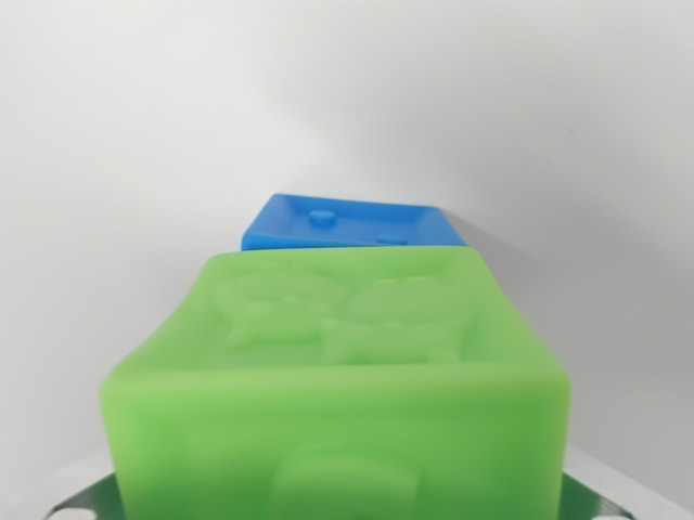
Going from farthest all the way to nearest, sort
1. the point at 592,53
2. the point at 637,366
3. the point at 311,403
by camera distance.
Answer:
the point at 637,366
the point at 592,53
the point at 311,403

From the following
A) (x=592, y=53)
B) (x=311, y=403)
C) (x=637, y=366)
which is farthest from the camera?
(x=637, y=366)

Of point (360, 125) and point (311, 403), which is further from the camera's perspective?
point (360, 125)

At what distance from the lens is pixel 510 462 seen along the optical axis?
0.238 feet

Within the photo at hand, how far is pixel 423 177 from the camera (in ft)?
0.552

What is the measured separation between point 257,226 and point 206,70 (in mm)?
61

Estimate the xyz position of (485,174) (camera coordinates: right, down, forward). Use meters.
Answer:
(0.039, -0.027, 0.168)

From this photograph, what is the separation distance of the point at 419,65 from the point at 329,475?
4.90 inches

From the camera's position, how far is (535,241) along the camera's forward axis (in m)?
0.174

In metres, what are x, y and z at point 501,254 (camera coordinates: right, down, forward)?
(0.046, -0.003, 0.175)

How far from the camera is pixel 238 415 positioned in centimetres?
6.8

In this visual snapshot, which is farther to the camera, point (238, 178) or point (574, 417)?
point (574, 417)

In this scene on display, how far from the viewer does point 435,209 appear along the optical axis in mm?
166

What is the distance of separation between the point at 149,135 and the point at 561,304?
0.458 ft

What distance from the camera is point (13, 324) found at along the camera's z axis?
18.3 centimetres

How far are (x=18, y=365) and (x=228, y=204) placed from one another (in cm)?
9.2

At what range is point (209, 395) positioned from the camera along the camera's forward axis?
0.220 ft

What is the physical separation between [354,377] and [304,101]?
114 mm

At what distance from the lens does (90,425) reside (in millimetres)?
193

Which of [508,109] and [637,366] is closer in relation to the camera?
[508,109]

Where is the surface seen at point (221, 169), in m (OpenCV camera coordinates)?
(-0.041, -0.028, 0.168)

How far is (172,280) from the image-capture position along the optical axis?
0.584ft

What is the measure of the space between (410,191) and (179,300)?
0.083m
